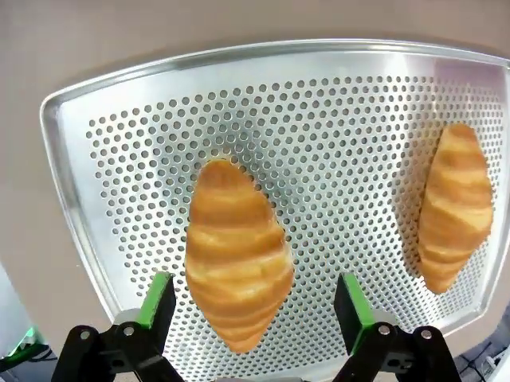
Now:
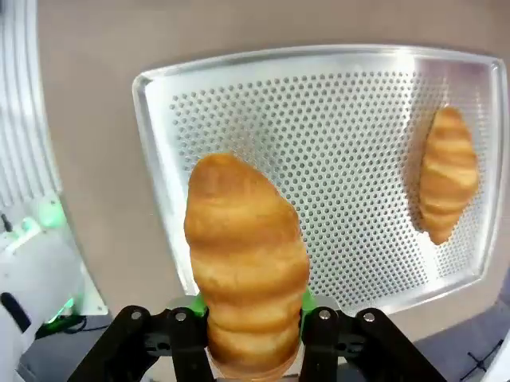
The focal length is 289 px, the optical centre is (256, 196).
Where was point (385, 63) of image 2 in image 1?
[378, 64]
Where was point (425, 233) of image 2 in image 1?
[422, 277]
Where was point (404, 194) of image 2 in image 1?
[398, 235]
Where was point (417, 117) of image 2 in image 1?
[419, 136]
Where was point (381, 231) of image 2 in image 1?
[367, 279]
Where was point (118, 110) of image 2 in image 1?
[33, 138]
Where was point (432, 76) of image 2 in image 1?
[438, 82]
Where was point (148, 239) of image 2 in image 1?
[83, 289]
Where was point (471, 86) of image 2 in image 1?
[484, 95]
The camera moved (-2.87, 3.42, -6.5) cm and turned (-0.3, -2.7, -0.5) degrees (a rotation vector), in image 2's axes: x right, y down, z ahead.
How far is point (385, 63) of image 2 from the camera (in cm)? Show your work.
In image 1: (378, 64)
Lens distortion: too large to triangulate
Estimated depth: about 23.1 cm
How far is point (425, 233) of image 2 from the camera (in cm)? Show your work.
In image 1: (422, 277)
Lens distortion: too large to triangulate
Estimated depth: about 29.5 cm
